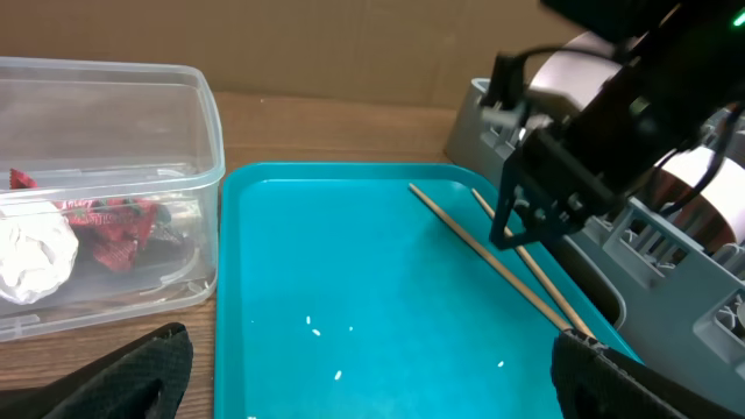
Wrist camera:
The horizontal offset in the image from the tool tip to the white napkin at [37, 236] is 7.9 in left.
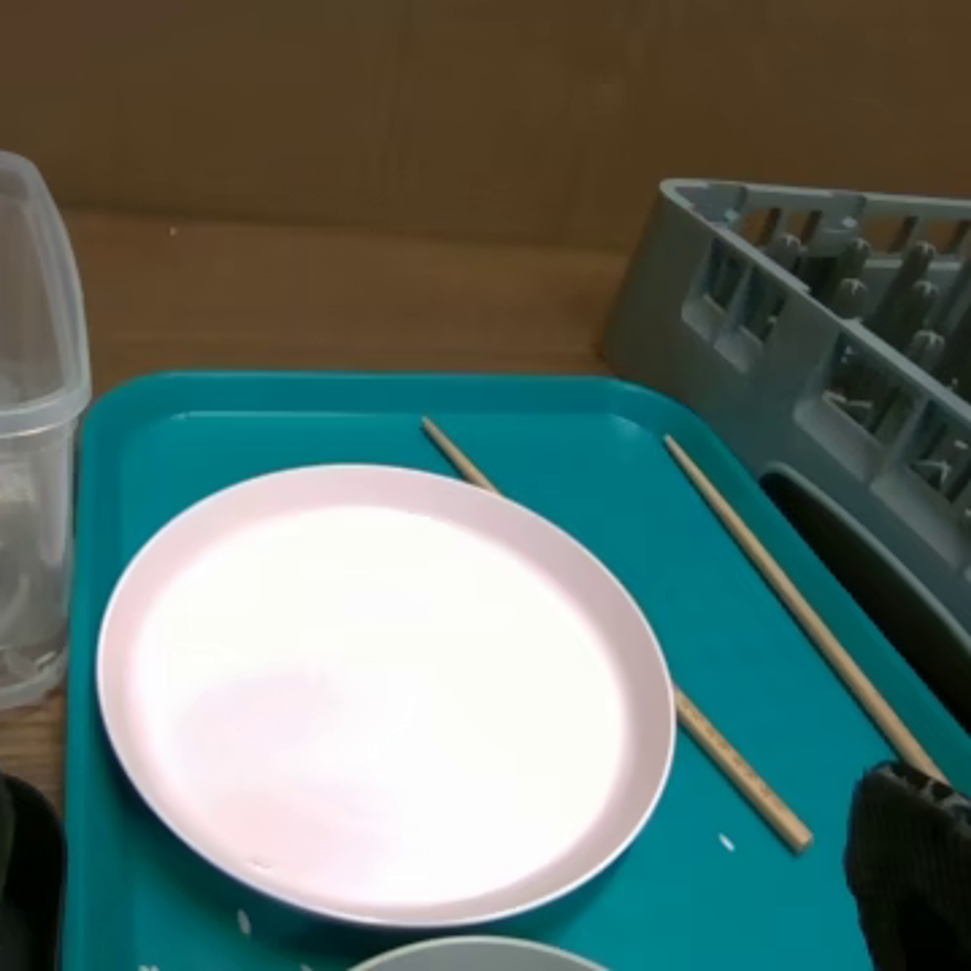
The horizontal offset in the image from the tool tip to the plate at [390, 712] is 0.5 in left.
